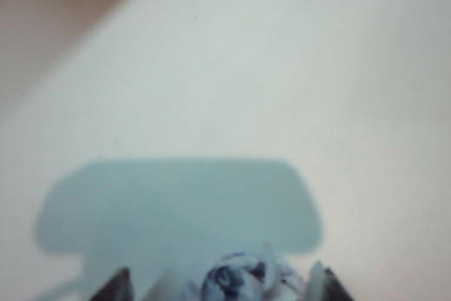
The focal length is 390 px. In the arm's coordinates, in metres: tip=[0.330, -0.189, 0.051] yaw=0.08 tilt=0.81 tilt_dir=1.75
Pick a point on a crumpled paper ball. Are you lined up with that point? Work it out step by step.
Crumpled paper ball: pixel (237, 296)
Going straight down, the gripper lands at: (225, 284)
Error right in the image ≈ 0.004 m
Error up in the image ≈ -0.002 m
Image right, in the arm's axes = (cos(yaw), sin(yaw)) = (cos(0.08), sin(0.08)) = (0.997, 0.080)
Image up, in the arm's axes = (-sin(yaw), cos(yaw)) = (-0.080, 0.997)
Move = error right × image right + error up × image up = 0.004 × (0.997, 0.080) + (-0.002) × (-0.080, 0.997) = (0.004, -0.002) m
Goal = tip + move = (0.330, -0.189) + (0.004, -0.002) = (0.334, -0.191) m
Length of the move = √(0.004² + (-0.002)²) = 0.004 m
Lined up (within 0.02 m)? 0.004 < 0.02, so yes
